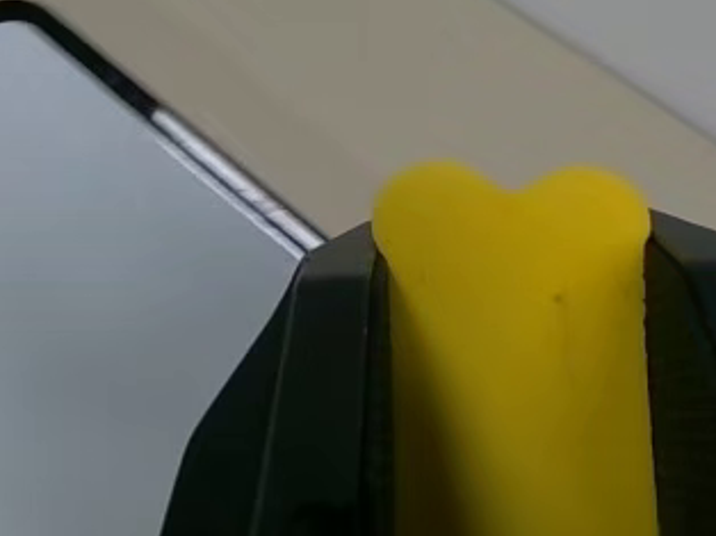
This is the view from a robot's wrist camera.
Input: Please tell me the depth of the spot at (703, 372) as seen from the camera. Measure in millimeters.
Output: 71 mm from the camera.
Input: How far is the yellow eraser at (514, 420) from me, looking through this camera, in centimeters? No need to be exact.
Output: About 8 cm from the camera.
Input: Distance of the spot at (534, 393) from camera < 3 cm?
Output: no
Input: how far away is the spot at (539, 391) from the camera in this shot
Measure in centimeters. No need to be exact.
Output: That's 8 cm.
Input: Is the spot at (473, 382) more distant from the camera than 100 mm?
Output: no
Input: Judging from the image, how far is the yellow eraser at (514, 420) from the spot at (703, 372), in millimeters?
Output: I get 19 mm.
